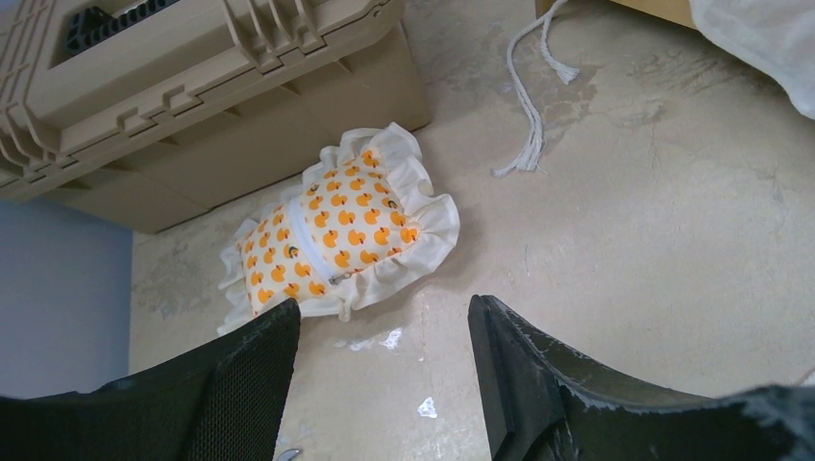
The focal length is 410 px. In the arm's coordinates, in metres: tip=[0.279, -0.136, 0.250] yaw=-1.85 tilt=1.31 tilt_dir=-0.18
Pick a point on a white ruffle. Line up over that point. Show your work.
White ruffle: at (375, 283)
Going straight down, the gripper lands at: (498, 377)
Gap right in the picture ~ -0.094 m
Gap up in the picture ~ 0.077 m
Picture right, in the arm's axes = (cos(yaw), sin(yaw)) = (cos(-1.85), sin(-1.85)) = (-0.276, -0.961)
Picture up, in the arm's axes = (-sin(yaw), cos(yaw)) = (0.961, -0.276)
Move = gap right * picture right + gap up * picture up = -0.094 * (-0.276, -0.961) + 0.077 * (0.961, -0.276) = (0.100, 0.069) m
Target = tip + move = (0.279, -0.136) + (0.100, 0.069) = (0.379, -0.067) m
Length of the move = sqrt(0.100**2 + 0.069**2) = 0.121 m
Already lined up (within 0.02 m)? 0.121 >= 0.02, so no
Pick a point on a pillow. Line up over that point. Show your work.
Pillow: at (358, 232)
Going straight down, the gripper lands at: (498, 377)
Gap right in the picture ~ -0.106 m
Gap up in the picture ~ 0.123 m
Picture right, in the arm's axes = (cos(yaw), sin(yaw)) = (cos(-1.85), sin(-1.85)) = (-0.276, -0.961)
Picture up, in the arm's axes = (-sin(yaw), cos(yaw)) = (0.961, -0.276)
Move = gap right * picture right + gap up * picture up = -0.106 * (-0.276, -0.961) + 0.123 * (0.961, -0.276) = (0.147, 0.068) m
Target = tip + move = (0.279, -0.136) + (0.147, 0.068) = (0.426, -0.068) m
Length of the move = sqrt(0.147**2 + 0.068**2) = 0.162 m
Already lined up (within 0.02 m)? 0.162 >= 0.02, so no
